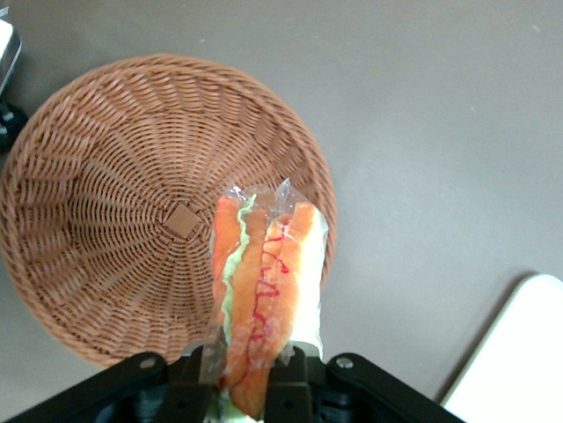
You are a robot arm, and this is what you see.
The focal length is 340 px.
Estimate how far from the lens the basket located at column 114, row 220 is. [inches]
13.0 in.
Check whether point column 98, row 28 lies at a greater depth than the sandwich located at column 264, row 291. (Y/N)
Y.
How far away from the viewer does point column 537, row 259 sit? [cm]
41.5 cm.
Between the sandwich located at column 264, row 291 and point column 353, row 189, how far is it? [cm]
26.1 cm.
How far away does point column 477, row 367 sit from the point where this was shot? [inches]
16.6 in.
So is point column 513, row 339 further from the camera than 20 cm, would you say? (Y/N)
Y.
